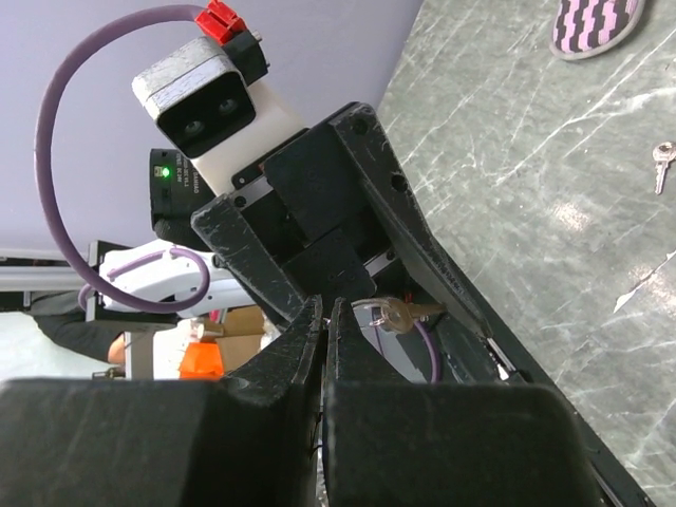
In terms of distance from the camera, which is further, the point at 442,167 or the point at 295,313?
the point at 442,167

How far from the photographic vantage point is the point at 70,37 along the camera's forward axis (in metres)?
0.536

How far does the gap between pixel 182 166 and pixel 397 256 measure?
0.145 m

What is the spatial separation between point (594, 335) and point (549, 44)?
0.317 m

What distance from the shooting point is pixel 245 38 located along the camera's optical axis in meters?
0.172

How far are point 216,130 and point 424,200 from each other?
47.2 cm

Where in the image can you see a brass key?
(399, 314)

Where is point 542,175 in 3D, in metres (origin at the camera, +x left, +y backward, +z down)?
(-0.219, -0.460, -0.084)

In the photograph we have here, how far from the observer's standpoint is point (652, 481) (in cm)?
36.0

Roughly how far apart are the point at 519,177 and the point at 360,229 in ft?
1.106

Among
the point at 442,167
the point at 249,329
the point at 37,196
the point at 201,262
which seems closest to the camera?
the point at 201,262

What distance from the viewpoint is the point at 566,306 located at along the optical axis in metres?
0.432

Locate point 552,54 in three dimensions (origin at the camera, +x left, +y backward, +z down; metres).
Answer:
(-0.228, -0.453, -0.217)

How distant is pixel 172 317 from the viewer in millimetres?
510

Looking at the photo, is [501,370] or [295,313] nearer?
[295,313]

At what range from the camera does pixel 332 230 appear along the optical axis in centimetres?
21.4

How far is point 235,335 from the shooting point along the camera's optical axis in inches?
100.23

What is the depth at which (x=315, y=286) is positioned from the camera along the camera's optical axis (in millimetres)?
214
